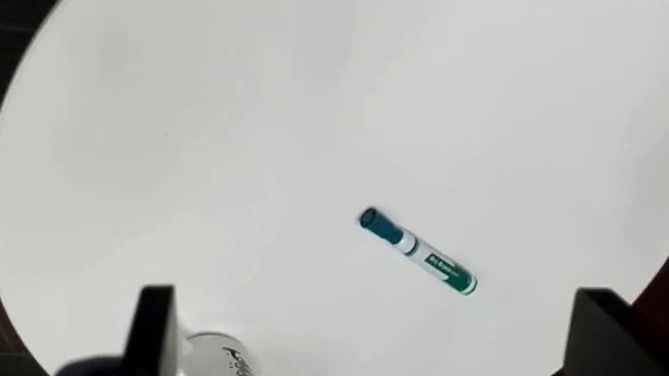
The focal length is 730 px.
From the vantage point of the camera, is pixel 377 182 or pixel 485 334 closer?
pixel 377 182

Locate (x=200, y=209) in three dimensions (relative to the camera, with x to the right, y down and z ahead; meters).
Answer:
(-0.103, 0.017, 0.551)

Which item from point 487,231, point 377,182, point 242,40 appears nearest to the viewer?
point 242,40

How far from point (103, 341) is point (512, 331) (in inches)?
15.27

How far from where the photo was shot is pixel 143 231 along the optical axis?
546 mm

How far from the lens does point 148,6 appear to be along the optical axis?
454 mm

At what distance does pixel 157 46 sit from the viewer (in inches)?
18.54

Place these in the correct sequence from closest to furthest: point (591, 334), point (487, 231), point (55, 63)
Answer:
point (591, 334) < point (55, 63) < point (487, 231)

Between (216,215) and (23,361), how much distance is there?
107.8cm

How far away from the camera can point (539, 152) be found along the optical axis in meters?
0.611

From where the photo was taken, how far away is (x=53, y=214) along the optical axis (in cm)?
51.6

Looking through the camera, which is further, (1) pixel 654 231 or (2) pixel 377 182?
(1) pixel 654 231

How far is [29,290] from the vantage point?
545 millimetres

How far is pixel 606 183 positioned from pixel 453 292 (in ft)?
0.514

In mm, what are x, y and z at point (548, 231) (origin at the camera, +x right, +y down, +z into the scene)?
(182, 39, 663)

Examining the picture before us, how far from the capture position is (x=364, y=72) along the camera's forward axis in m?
0.527

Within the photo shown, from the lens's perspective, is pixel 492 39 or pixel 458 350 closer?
pixel 492 39

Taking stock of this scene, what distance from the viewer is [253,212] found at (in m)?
0.566

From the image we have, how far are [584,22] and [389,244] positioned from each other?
220mm

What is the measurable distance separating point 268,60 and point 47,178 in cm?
17.7

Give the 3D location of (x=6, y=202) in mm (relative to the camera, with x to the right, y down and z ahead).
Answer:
(-236, 10, 500)

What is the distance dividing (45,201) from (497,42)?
1.128ft

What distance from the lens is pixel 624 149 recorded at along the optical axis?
0.634m
